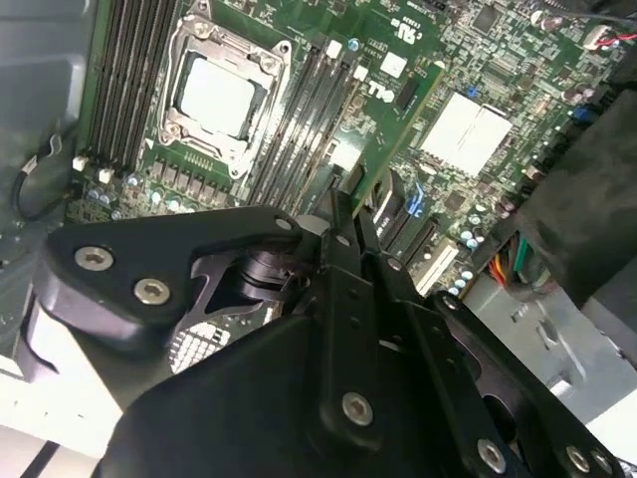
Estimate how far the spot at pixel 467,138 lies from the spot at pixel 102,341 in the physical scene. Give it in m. Roughly 0.246 m in a straight line.
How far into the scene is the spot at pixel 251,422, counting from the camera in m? Its depth is about 0.061 m.
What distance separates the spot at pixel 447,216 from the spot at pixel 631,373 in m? The distance is about 0.149 m.
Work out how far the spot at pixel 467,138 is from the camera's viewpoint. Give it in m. About 0.256 m from the camera.
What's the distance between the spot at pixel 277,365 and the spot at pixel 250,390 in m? About 0.008 m apart.
